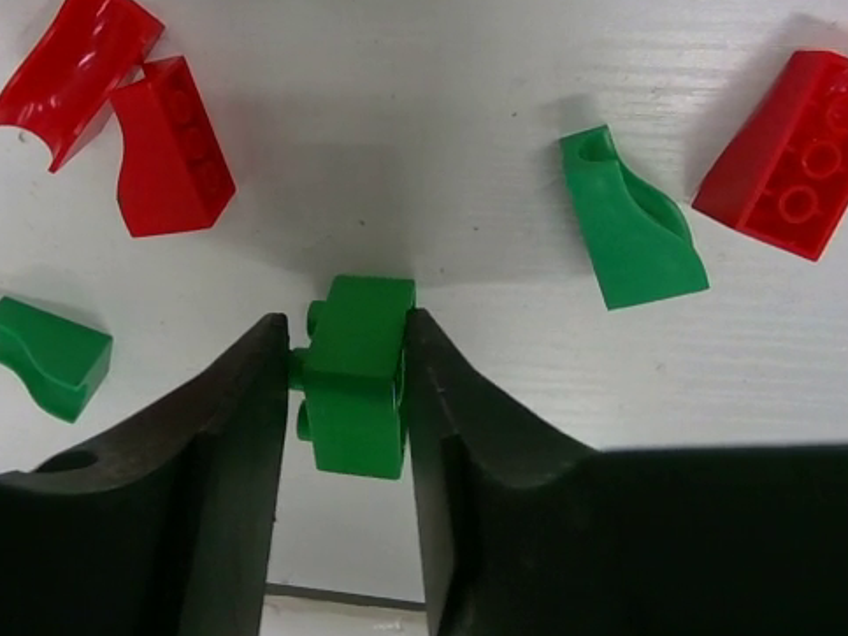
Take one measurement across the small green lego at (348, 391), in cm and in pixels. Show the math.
Physical size ≈ 4.3 cm
Opposite edges: (343, 472), (357, 275)
Size in pixels = √((357 − 343)² + (472 − 275)²) = 197 px
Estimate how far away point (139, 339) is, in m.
0.186
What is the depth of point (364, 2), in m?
0.125
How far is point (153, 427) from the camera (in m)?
0.086
